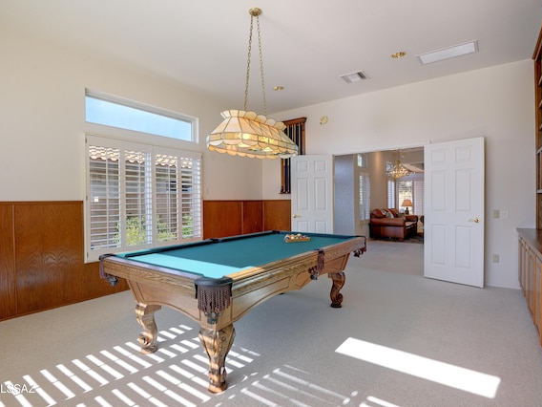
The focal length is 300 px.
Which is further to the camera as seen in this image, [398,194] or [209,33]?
[398,194]

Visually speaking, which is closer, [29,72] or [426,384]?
[426,384]

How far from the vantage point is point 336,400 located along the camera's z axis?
6.18 feet

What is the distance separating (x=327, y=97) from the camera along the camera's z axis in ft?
18.4

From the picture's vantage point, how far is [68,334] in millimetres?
2745

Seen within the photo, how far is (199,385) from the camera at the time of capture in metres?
2.03

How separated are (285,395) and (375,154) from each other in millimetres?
9600

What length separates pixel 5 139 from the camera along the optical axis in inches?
124

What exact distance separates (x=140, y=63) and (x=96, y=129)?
1.05m

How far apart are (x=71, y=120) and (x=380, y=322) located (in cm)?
422

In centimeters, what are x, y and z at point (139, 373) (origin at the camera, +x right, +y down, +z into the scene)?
(-95, 122, 215)

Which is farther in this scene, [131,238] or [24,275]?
[131,238]

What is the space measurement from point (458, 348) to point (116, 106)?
4.80 metres

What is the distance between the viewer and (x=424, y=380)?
6.90 feet

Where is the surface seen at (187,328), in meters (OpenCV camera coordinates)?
(-0.83, 1.22, 2.96)

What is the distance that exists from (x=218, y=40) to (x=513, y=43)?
3.50 m

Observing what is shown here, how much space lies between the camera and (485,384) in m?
2.06

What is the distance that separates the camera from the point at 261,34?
3.42 m

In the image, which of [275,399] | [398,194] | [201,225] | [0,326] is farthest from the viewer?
[398,194]

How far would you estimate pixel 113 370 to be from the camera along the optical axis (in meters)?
2.17

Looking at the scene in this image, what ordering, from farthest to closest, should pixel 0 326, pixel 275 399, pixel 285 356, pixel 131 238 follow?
pixel 131 238 > pixel 0 326 > pixel 285 356 > pixel 275 399

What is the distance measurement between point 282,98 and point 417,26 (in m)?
2.67

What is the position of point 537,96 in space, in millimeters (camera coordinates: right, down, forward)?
(3439, -1377, 4083)
